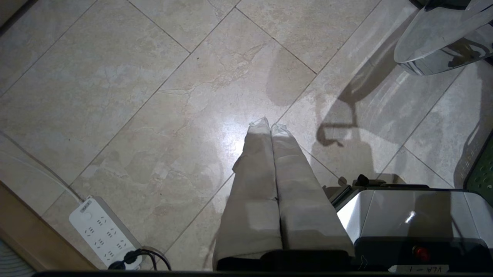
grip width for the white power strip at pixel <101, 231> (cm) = 10.7
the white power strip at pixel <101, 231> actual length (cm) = 19.2
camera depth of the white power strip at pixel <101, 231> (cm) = 69.9
